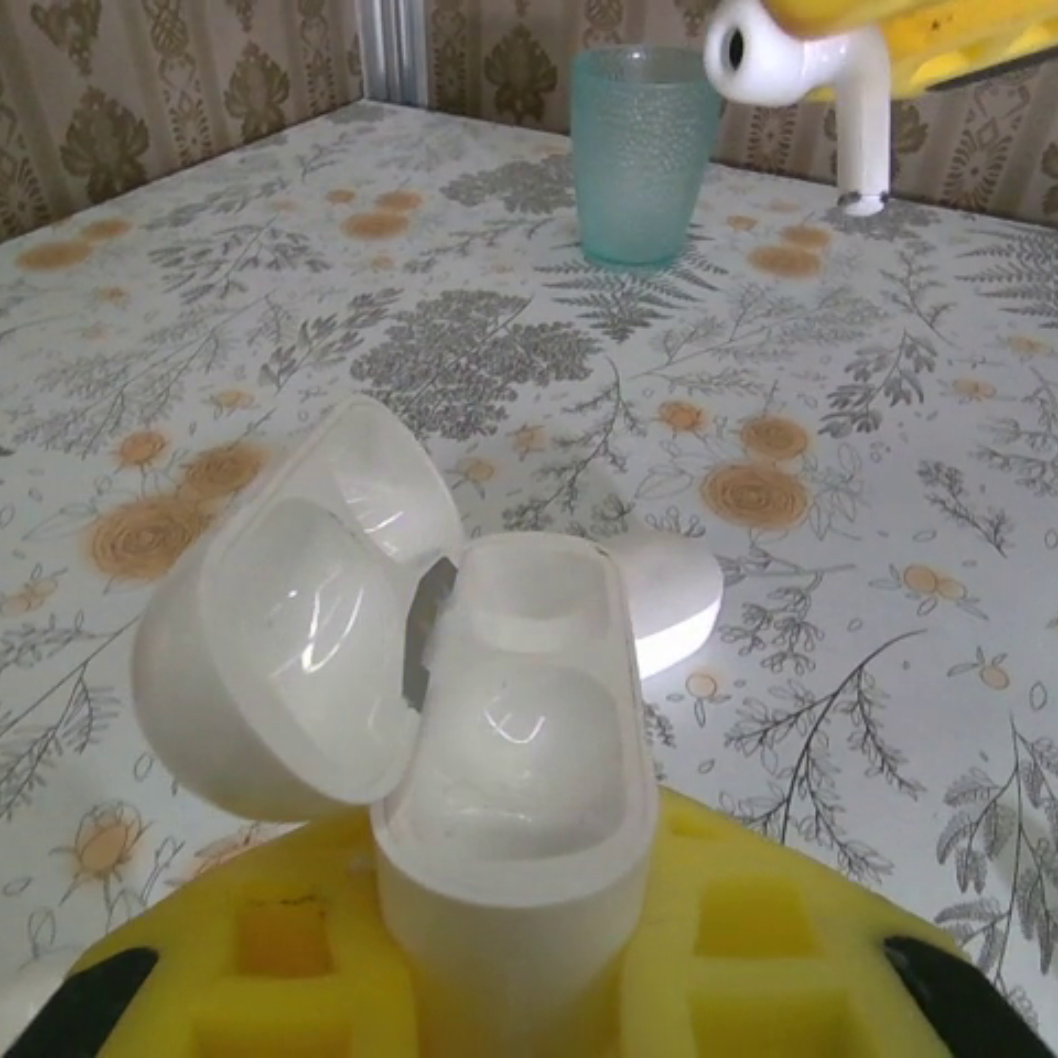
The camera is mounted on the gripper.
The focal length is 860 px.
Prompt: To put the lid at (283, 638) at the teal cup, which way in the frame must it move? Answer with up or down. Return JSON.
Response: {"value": "up"}

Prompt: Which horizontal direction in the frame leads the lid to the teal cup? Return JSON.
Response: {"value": "right"}

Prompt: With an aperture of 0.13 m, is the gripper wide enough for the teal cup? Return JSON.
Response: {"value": true}

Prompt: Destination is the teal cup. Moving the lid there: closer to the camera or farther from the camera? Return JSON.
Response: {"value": "farther"}

